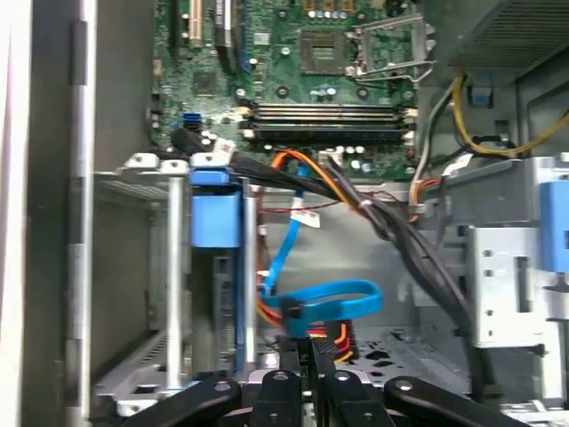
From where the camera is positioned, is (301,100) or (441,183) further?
(301,100)

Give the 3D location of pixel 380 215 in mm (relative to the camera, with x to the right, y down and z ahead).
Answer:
(74, -1, 266)

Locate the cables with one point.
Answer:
(307,313)

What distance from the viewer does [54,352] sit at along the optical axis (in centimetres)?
15.6

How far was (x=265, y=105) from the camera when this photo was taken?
317mm

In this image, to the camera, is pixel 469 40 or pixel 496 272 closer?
pixel 496 272

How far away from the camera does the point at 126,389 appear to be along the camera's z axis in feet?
0.60

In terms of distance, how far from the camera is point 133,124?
0.27m

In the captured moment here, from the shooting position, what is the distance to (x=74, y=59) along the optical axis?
0.544 feet

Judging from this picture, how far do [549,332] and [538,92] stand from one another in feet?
0.80

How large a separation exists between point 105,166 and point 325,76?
0.21 metres

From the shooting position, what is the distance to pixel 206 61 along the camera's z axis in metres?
0.32

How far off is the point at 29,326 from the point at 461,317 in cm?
22.5

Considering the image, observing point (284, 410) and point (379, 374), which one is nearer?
point (284, 410)

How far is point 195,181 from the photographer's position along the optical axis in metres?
0.17

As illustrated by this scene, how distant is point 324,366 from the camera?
0.420 ft

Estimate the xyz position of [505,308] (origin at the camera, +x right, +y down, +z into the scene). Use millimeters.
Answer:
(113, 46, 177)

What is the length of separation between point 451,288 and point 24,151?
24.0cm
